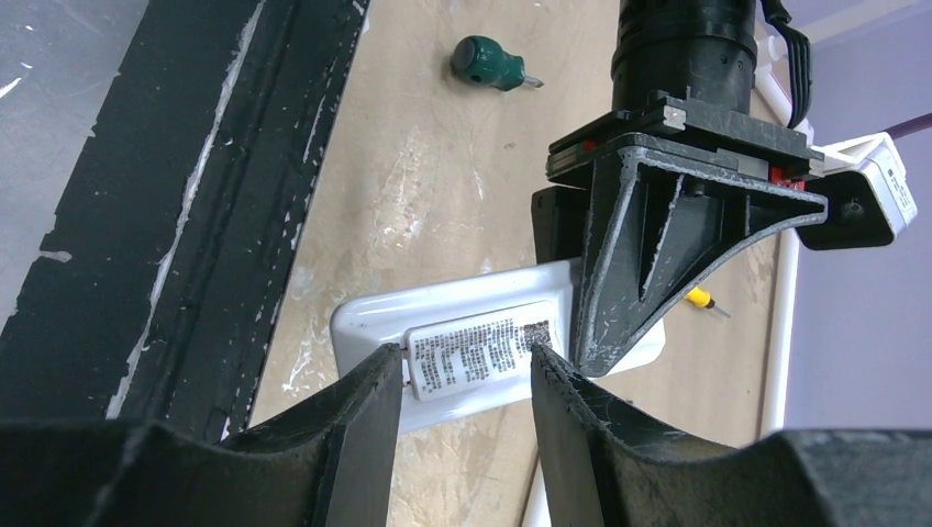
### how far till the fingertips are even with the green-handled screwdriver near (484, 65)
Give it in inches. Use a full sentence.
Along the tool axis, the green-handled screwdriver near (484, 65) sits beyond the tool tip by 10.5 inches.

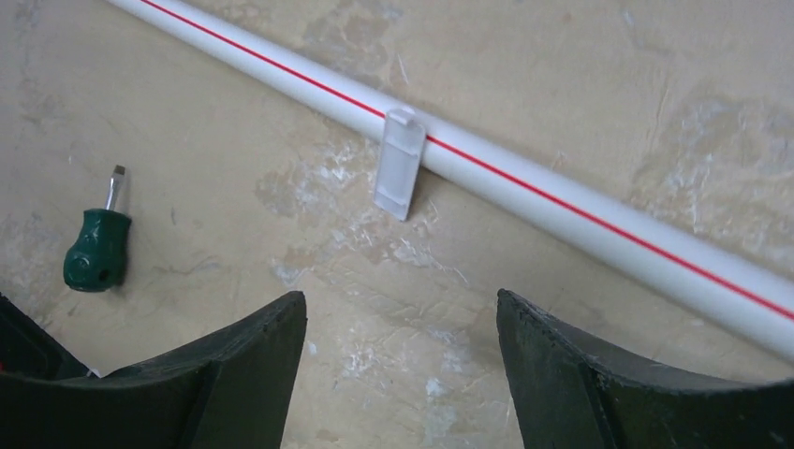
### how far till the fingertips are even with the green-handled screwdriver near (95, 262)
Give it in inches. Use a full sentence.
Along the tool axis, the green-handled screwdriver near (95, 262) sits beyond the tool tip by 3.8 inches.

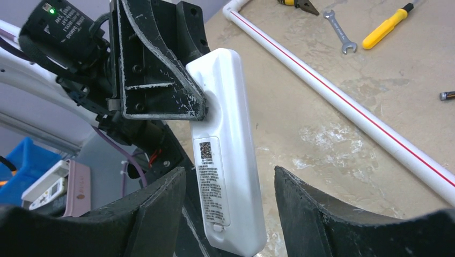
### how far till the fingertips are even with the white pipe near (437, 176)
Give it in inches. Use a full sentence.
Along the tool axis, the white pipe near (437, 176) sits beyond the tool tip by 2.0 inches.

